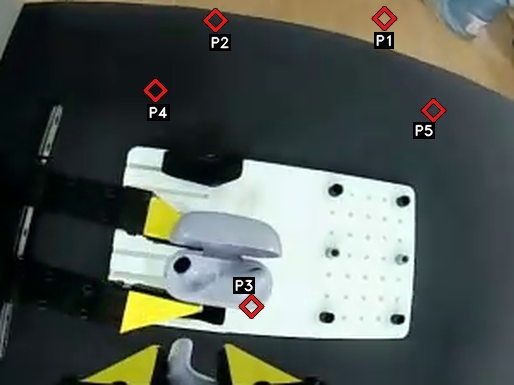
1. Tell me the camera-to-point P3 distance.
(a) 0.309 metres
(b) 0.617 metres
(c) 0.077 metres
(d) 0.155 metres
(d) 0.155 metres
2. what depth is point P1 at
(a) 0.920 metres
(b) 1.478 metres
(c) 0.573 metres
(b) 1.478 metres
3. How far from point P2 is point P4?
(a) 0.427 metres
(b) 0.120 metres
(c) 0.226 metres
(b) 0.120 metres
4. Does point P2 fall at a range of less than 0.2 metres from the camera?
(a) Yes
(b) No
(b) No
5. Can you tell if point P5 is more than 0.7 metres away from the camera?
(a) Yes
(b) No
(b) No
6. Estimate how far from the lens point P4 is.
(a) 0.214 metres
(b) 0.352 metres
(b) 0.352 metres
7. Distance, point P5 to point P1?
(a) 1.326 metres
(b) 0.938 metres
(a) 1.326 metres
